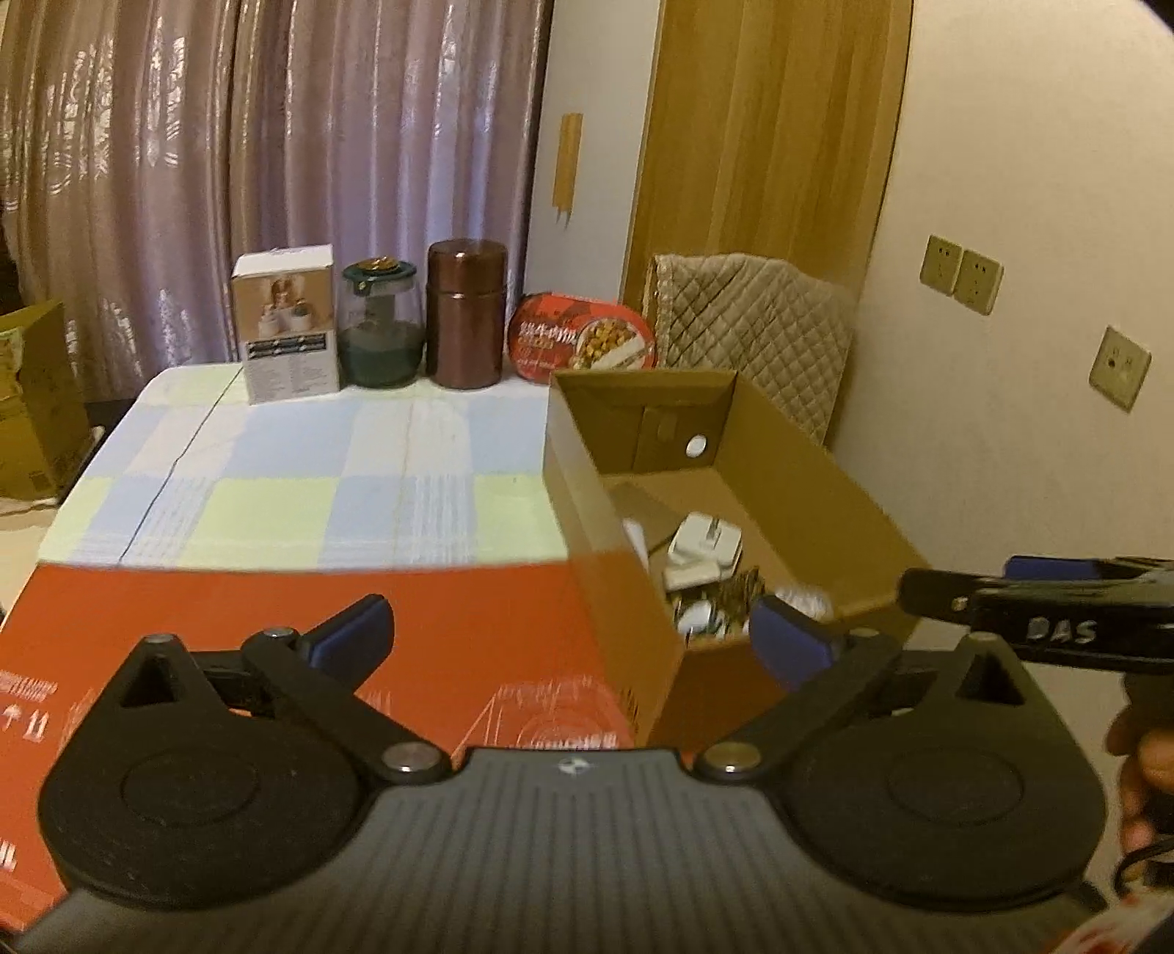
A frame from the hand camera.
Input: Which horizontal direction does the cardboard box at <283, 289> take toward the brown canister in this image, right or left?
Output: right
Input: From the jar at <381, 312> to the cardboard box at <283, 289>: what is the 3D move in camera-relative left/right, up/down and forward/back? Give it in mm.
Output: left 108; up 19; back 79
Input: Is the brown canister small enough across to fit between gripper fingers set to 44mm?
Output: no
